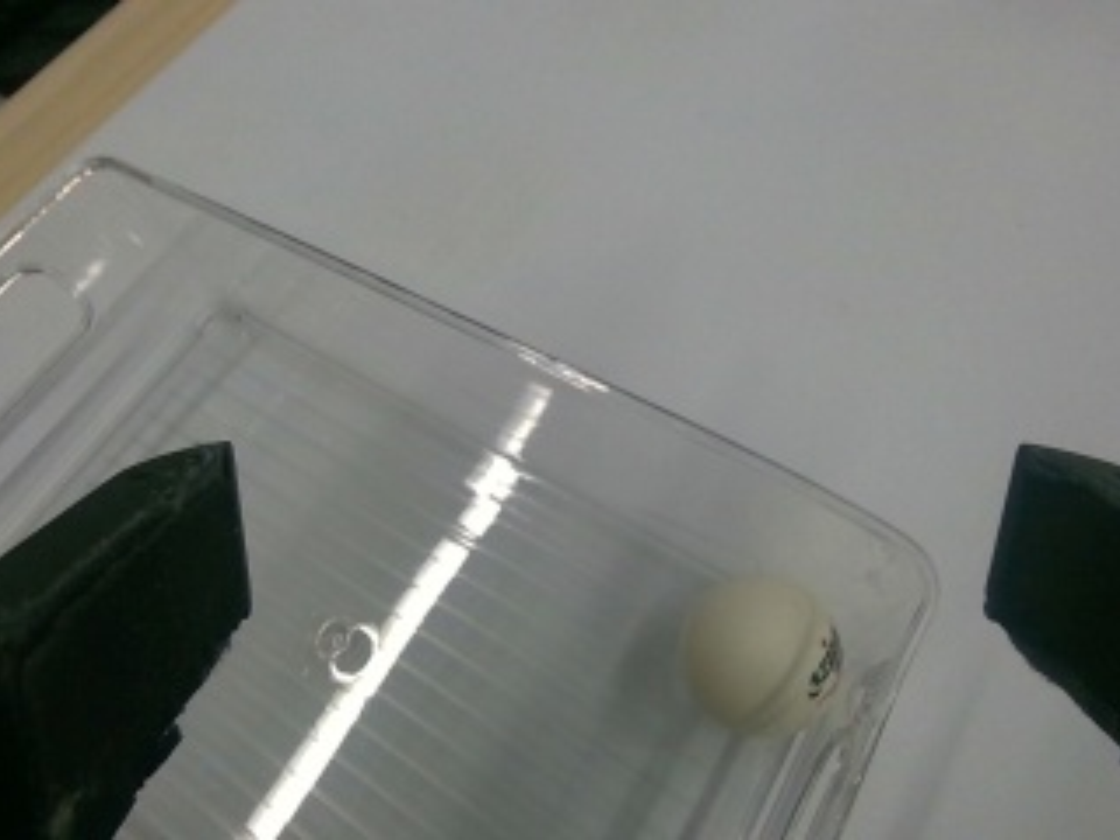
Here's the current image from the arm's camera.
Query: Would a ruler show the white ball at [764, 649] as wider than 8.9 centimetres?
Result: No
